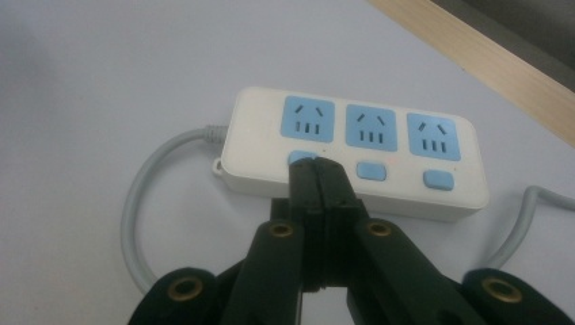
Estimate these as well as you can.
In this image, the depth of point column 431, row 39 is roughly 32 cm.
Point column 50, row 132 is at a depth of 21 cm.
Given point column 480, row 133 and point column 120, row 207, the farther one from the lens is point column 480, row 133.
As far as I can tell, point column 46, row 308 is 16 cm from the camera.
Looking through the camera, point column 514, row 191 is about 22 cm away.
The vector from point column 480, row 133 to point column 149, row 20 has a length of 31 cm.
Point column 149, row 20 has a depth from the camera of 27 cm.
